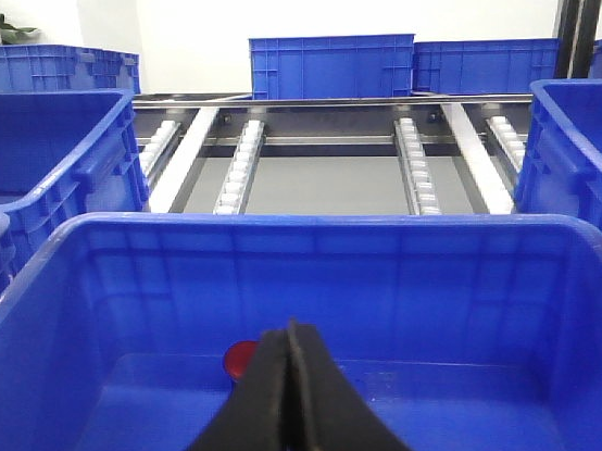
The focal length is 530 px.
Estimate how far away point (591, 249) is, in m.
0.383
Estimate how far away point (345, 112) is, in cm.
100.2
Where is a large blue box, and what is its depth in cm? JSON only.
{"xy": [575, 172], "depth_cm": 51.3}
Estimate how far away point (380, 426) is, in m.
0.077
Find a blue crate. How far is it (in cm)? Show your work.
Position in the image: (352, 65)
Edges: (253, 69), (411, 65)
Span in pixels = √((411 - 253)² + (69 - 65)²) = 158 px
Actual span ≈ 37.7 cm
Distance from the camera = focal length × actual span / span in pixels = 530 × 37.7 / 158 = 126.5 cm
